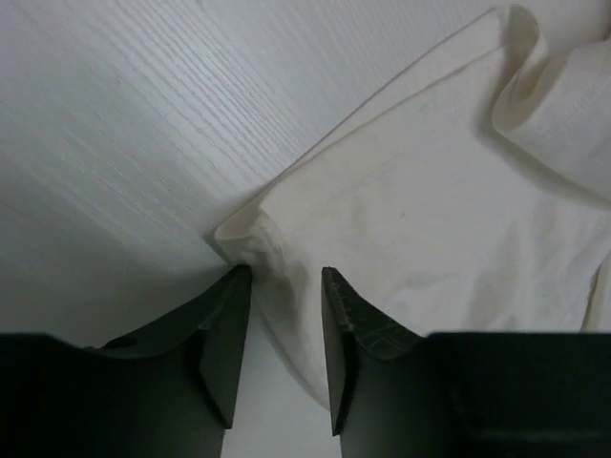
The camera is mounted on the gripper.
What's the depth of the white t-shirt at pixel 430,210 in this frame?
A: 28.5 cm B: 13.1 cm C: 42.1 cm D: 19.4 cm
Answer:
D
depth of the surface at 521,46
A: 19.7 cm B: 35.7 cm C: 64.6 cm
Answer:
A
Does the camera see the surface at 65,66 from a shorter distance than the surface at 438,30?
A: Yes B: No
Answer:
A
